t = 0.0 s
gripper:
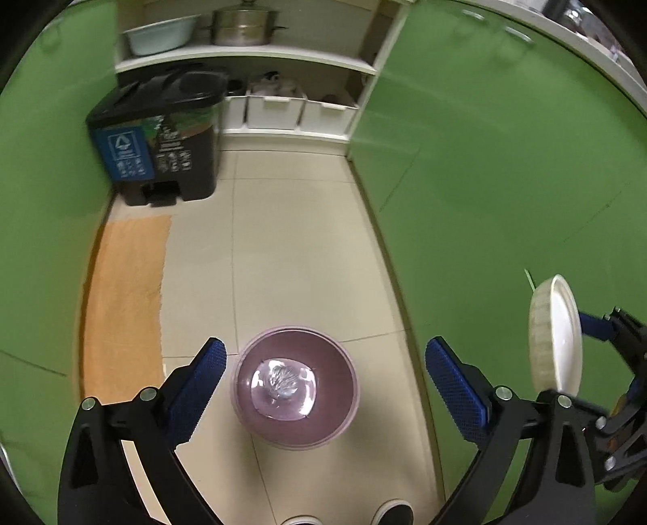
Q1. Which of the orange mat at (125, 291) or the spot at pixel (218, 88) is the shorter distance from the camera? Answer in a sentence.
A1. In this photo, of the orange mat at (125, 291) and the spot at pixel (218, 88), the one closer to the camera is the spot at pixel (218, 88).

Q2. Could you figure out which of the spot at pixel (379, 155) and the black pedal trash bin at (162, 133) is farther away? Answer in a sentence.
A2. Comparing the spot at pixel (379, 155) with the black pedal trash bin at (162, 133), the object at greater depth is the spot at pixel (379, 155).

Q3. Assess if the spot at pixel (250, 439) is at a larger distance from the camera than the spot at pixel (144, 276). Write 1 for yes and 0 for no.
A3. 0

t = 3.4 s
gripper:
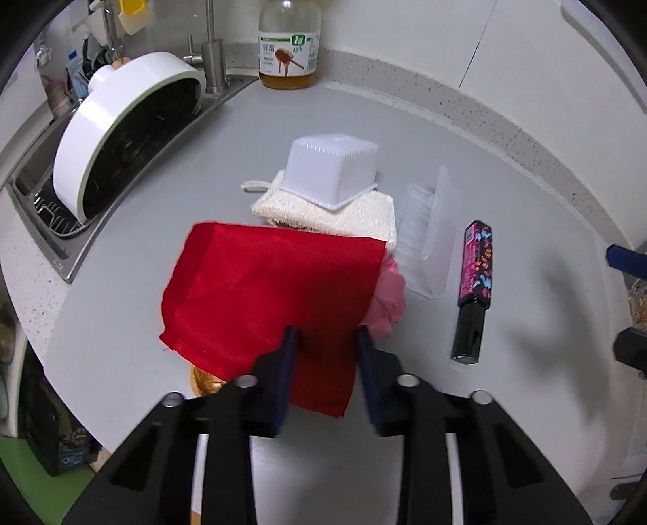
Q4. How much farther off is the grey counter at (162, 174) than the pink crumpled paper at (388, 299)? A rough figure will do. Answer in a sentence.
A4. From the camera, the grey counter at (162, 174) is more distant than the pink crumpled paper at (388, 299) by 7 cm.

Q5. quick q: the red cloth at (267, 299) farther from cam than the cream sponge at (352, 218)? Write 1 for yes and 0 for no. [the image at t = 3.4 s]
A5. 0

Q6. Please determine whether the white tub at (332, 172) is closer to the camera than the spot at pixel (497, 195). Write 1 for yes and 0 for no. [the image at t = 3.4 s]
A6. 1

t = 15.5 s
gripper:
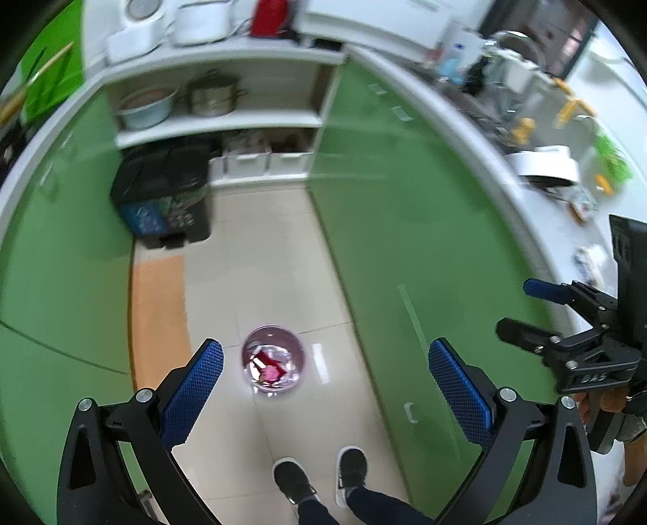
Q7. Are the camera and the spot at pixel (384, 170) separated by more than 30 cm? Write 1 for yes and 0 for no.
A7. 1

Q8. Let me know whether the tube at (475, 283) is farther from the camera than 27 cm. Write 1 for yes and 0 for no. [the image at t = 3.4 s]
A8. 0

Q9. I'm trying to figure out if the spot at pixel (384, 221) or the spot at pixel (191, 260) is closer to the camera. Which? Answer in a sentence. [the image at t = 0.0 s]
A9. Comparing the spot at pixel (384, 221) with the spot at pixel (191, 260), the nearer to the camera is the spot at pixel (191, 260).

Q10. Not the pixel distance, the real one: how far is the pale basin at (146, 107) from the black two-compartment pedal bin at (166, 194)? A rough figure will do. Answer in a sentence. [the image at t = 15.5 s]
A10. The pale basin at (146, 107) and the black two-compartment pedal bin at (166, 194) are 43 cm apart.

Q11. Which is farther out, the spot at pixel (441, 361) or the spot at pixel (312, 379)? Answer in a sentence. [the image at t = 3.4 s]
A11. Between the spot at pixel (312, 379) and the spot at pixel (441, 361), the one that lies farther from the camera is the spot at pixel (441, 361).

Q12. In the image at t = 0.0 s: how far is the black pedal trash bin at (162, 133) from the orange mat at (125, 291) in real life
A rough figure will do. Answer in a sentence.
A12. distance from the orange mat at (125, 291) to the black pedal trash bin at (162, 133) is roughly 43 cm

